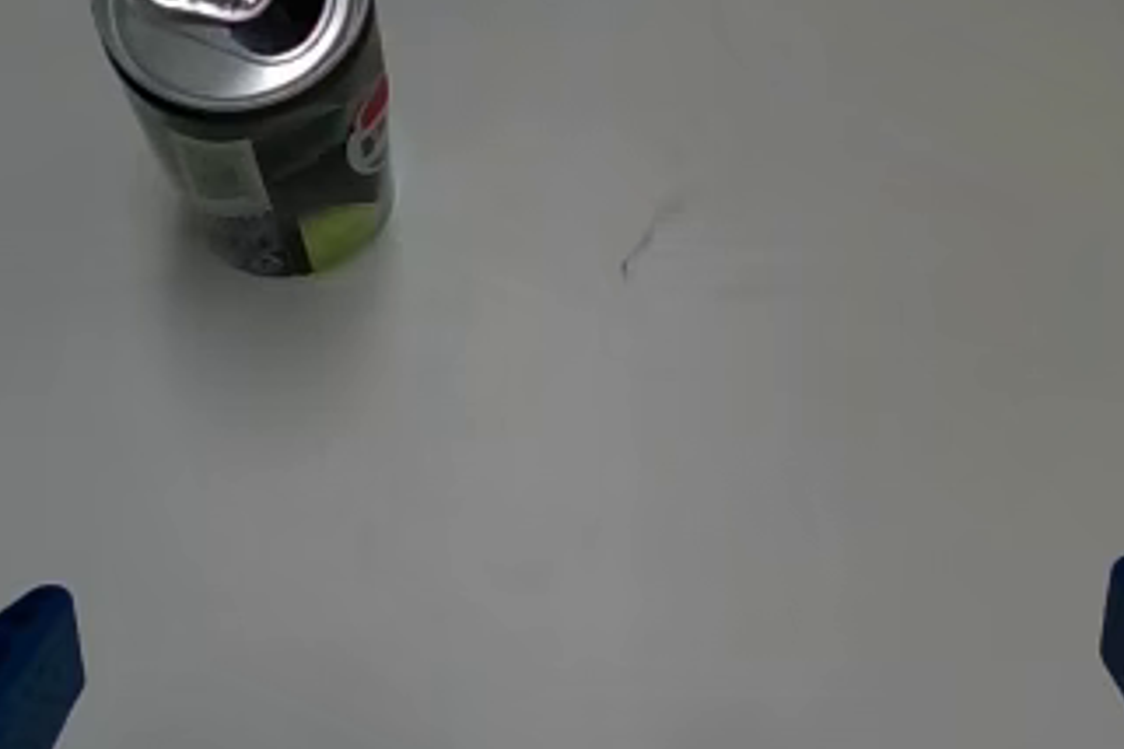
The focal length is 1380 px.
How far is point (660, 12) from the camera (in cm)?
38.1
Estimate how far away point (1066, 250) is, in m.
0.368
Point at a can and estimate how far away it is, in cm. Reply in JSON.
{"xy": [250, 47], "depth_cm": 25.5}
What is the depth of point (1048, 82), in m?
0.385
